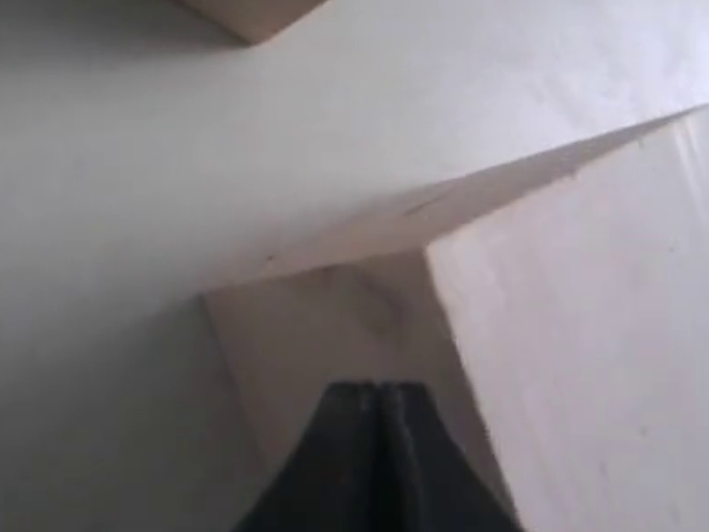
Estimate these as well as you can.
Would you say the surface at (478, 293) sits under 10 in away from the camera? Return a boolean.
True

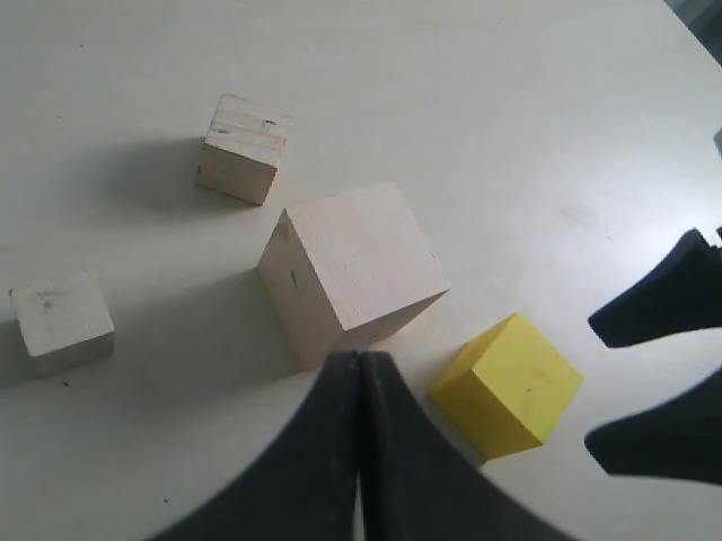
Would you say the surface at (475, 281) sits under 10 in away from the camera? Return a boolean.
False

